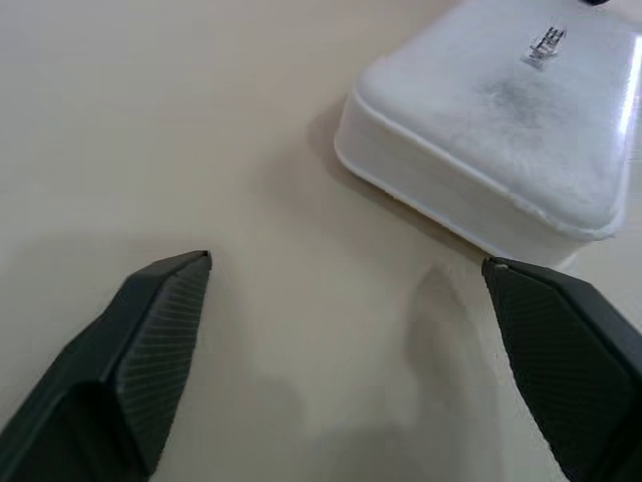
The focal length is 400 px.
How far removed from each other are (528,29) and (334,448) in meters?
0.154

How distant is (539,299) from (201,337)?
0.241 feet

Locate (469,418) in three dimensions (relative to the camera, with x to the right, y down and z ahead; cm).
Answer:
(3.6, 4.2, 9.4)

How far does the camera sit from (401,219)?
0.126 m

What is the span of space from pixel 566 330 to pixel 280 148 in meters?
0.096

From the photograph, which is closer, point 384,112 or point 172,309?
point 172,309

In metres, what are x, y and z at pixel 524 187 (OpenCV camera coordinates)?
(0.051, -0.014, 0.098)

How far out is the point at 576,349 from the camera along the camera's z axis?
0.065 m

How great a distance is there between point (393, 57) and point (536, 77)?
0.156ft

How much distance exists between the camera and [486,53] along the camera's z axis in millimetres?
127

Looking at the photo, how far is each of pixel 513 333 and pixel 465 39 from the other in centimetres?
9.8

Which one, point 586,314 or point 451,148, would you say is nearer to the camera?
point 586,314

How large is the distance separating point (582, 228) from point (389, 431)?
0.223 ft

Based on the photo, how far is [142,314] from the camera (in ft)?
0.212

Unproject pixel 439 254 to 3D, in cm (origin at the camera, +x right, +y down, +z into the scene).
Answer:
(3.6, 0.4, 12.2)

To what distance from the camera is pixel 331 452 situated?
8.5 centimetres

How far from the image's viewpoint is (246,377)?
0.090 m

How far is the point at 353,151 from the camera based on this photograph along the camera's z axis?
11.7cm

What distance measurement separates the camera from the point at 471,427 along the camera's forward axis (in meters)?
0.093

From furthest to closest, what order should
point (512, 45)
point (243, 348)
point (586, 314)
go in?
point (512, 45)
point (243, 348)
point (586, 314)

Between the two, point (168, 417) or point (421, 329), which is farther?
point (421, 329)

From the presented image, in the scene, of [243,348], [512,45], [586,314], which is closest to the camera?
[586,314]

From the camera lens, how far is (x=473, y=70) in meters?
0.119
